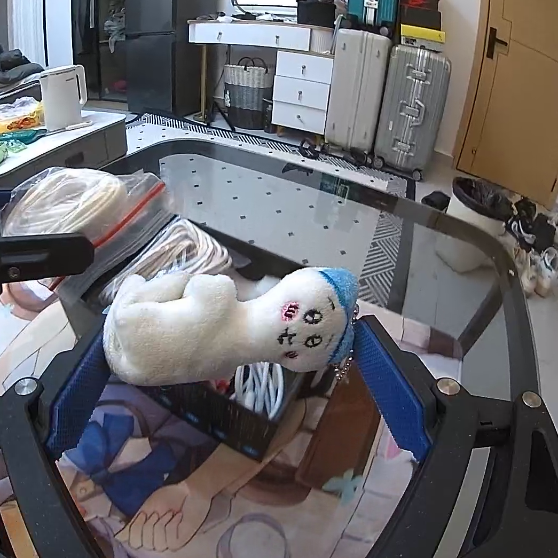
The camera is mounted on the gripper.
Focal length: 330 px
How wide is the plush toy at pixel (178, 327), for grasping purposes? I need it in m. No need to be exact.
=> Approximately 0.03 m.
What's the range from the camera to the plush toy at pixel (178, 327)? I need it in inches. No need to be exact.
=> 4 in or so.
